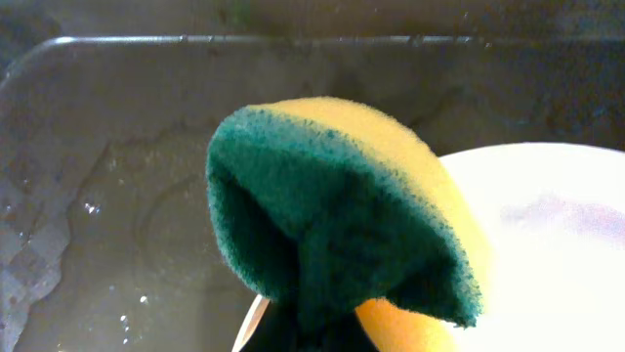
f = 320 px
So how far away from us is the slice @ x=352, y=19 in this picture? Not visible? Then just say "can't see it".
can't see it
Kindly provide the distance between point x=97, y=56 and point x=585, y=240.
0.185 metres.
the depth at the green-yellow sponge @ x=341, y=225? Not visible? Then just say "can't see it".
0.069 metres.
